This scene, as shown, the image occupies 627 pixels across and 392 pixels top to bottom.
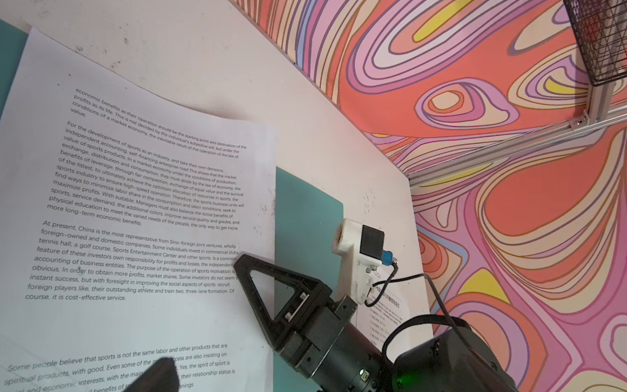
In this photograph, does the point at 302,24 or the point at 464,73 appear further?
the point at 464,73

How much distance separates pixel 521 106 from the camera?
2.305ft

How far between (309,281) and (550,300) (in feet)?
2.290

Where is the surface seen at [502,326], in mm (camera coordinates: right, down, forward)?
(463, 301, 697)

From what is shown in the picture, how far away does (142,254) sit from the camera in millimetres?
232

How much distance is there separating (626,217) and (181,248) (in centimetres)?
88.1

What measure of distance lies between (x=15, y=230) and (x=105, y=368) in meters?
0.102

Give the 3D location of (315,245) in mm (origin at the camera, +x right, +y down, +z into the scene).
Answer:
(4, 69, 423)

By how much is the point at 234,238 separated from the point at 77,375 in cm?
15.9

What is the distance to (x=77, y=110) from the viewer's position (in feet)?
0.737

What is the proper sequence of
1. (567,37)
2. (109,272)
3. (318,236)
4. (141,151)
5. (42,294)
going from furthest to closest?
(567,37), (318,236), (141,151), (109,272), (42,294)

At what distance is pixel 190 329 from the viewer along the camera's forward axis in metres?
0.245

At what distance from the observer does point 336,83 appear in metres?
0.607

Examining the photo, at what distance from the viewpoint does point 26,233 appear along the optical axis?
0.181 meters

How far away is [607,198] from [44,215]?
96.7 centimetres

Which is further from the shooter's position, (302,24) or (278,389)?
(302,24)

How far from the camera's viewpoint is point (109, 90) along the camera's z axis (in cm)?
24.8

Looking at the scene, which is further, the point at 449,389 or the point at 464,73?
the point at 464,73

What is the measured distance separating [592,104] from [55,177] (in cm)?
94.0

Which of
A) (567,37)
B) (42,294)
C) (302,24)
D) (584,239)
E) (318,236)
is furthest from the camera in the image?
(584,239)

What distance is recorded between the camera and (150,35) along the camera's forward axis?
29.8cm

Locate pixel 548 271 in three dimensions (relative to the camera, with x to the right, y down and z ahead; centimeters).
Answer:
(55.4, 16.9, 68.0)

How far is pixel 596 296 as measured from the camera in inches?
24.30
